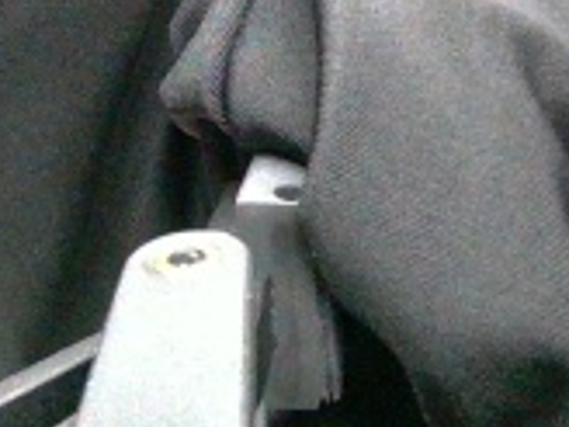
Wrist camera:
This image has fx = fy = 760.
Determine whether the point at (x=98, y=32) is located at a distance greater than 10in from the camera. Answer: no
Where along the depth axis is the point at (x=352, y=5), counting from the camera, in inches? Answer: 3.5in
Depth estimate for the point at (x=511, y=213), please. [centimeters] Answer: 8.6cm
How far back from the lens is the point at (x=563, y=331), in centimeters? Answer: 8.3cm
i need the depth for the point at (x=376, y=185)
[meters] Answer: 0.084m
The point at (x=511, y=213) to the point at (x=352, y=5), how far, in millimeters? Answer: 32mm
